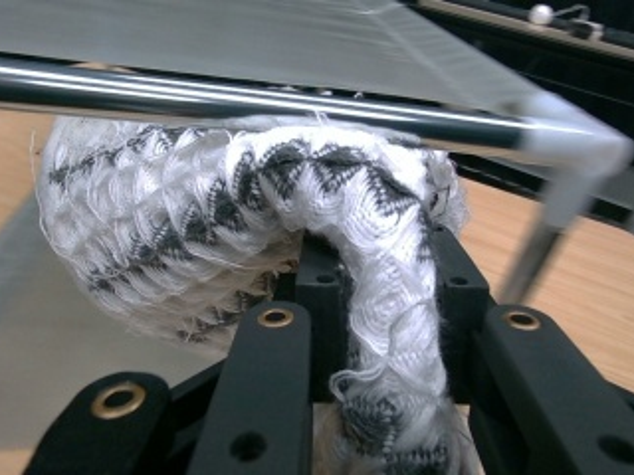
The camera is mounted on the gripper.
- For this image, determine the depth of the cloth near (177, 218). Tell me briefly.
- Along the camera's viewing axis, the cloth near (177, 218) is 4 in out.
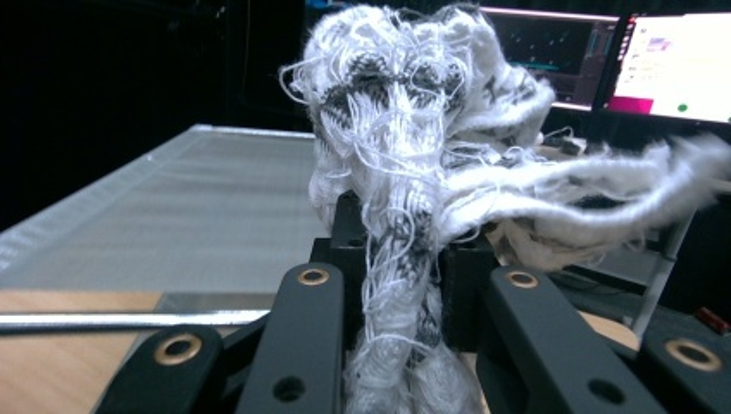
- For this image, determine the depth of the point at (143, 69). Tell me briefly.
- Along the camera's viewing axis, the point at (143, 69) is 51 in out.
